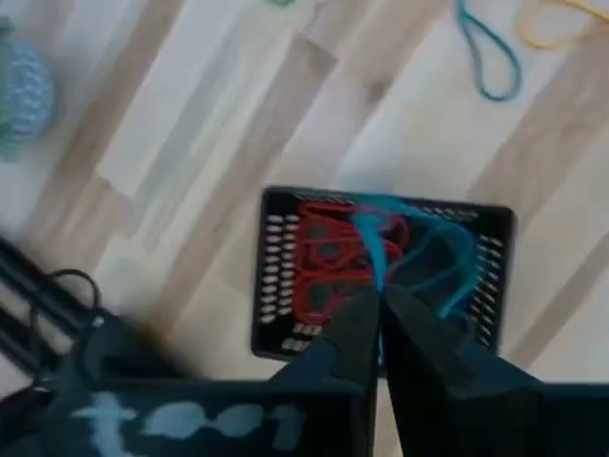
Checking: how far is the surface at column 194, row 297 from my camera right now? Give it in millimeters. Return JSON.
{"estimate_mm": 344}
Checking: how far is the surface at column 154, row 185 from my camera right now? Give it in millimeters. Return JSON.
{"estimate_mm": 349}
Checking: how far is the surface at column 547, row 269 from my camera right now? Give it in millimeters. Return JSON.
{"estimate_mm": 268}
Checking: how far is the surface at column 586, row 75 from my camera right now? Give it in millimeters. Return JSON.
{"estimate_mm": 254}
Checking: how far is the surface at column 71, row 306 from my camera right now? Give it in millimeters. Return JSON.
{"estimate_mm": 369}
Checking: how far is the surface at column 392, row 159 from my camera right now? Give it in millimeters. Return JSON.
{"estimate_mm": 294}
Please determine how far apart the surface at column 1, row 179 and the surface at column 71, row 306 are. Give it in millimeters. Return JSON.
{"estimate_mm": 132}
